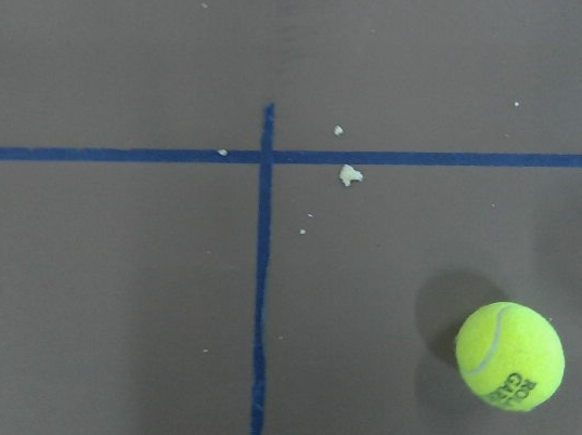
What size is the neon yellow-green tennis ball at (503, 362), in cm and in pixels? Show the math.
True size ≈ 6.7 cm
Endpoints: (473, 393), (546, 320)
Size in pixels = √((546 - 473)² + (393 - 320)²) = 103 px
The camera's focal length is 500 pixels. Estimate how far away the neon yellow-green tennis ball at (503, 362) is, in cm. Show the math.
Distance = focal length · true size / size in pixels = 500 · 6.7 / 103 = 32.5 cm
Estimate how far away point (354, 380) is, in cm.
36.6
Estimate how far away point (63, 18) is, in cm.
35.7
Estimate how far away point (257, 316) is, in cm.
36.3
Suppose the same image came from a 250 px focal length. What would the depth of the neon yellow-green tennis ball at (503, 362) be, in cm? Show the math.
Distance = focal length · true size / size in pixels = 250 · 6.7 / 103 = 16.3 cm
